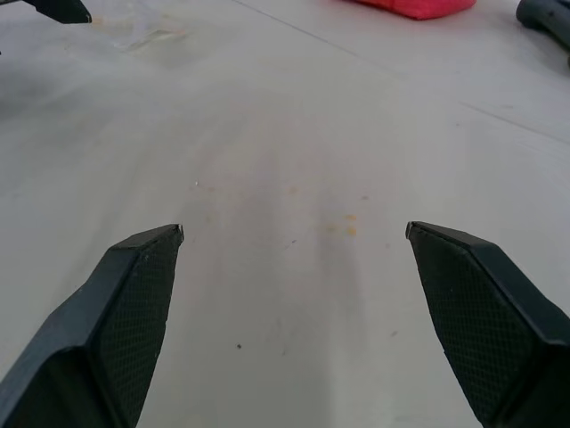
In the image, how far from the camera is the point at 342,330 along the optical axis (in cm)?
16.8

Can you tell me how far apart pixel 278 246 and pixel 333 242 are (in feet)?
0.108

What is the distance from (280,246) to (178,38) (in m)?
0.331

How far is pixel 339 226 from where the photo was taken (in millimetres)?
219

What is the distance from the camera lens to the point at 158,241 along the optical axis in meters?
0.083

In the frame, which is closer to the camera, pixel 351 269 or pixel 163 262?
pixel 163 262

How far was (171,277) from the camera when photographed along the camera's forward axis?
92mm

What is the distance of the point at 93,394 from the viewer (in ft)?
0.192

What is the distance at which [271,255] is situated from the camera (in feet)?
0.656

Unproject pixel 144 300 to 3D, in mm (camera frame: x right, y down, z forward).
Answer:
(-27, 18, 72)

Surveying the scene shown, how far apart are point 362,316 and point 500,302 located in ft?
0.377

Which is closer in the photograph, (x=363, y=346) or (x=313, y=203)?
(x=363, y=346)

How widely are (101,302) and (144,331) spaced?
0.047ft

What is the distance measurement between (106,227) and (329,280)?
0.134 metres

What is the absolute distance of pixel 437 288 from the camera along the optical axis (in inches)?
3.36

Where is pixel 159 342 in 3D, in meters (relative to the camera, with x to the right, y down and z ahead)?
(-0.027, 0.030, 0.080)

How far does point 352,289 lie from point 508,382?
0.124 m

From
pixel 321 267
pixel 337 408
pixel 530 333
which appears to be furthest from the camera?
pixel 321 267

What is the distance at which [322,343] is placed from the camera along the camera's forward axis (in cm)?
16.4

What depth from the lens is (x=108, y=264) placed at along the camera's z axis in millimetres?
69

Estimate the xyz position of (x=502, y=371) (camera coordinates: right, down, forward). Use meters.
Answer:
(0.040, 0.029, 0.063)

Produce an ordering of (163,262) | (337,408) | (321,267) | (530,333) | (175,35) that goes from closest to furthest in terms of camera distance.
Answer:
(530,333) → (163,262) → (337,408) → (321,267) → (175,35)

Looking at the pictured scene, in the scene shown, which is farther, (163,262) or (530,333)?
(163,262)
